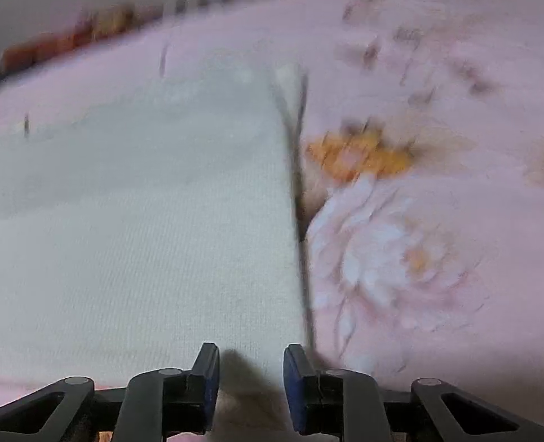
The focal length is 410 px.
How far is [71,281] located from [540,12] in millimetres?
592

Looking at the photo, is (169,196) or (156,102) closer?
(169,196)

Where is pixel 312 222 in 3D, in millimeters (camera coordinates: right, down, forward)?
(22, 1, 233)

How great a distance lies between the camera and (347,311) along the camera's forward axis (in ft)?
0.575

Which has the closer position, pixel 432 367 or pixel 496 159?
pixel 432 367

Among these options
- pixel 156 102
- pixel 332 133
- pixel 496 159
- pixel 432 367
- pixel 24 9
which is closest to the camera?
pixel 432 367

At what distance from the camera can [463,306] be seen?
0.166 meters

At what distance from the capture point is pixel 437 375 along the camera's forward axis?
0.147 metres

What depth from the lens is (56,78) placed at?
1.600 ft

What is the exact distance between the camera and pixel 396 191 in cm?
24.0

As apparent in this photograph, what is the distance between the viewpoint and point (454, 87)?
1.038 feet

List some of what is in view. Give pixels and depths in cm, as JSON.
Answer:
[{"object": "garment", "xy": [116, 230], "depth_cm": 23.5}, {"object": "sheet", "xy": [505, 201], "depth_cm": 21.7}]

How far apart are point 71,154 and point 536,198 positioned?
34.3 cm

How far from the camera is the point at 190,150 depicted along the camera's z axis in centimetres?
28.0

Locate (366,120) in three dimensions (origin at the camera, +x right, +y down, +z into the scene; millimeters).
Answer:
(70, -75, 300)

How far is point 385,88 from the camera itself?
0.331 metres

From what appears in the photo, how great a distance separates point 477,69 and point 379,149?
0.157 m

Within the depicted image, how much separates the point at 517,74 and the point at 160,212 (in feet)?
1.069
